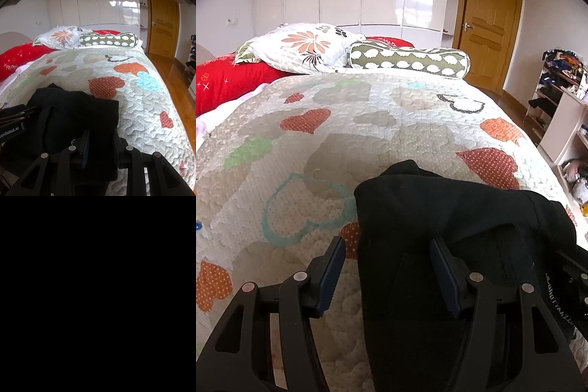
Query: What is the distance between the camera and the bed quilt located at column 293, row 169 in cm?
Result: ~20.0 centimetres
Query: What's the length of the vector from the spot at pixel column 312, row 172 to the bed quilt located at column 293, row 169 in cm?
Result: ~2.9 centimetres
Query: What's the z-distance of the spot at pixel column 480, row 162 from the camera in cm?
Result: ~22.7 centimetres
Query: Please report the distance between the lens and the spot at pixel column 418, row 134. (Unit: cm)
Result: ~25.6 centimetres
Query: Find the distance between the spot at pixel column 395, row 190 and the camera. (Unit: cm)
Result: ~13.5 centimetres
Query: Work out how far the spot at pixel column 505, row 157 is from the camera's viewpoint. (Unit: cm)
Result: ~23.9 centimetres
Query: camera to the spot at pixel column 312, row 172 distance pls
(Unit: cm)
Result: ~19.7 centimetres
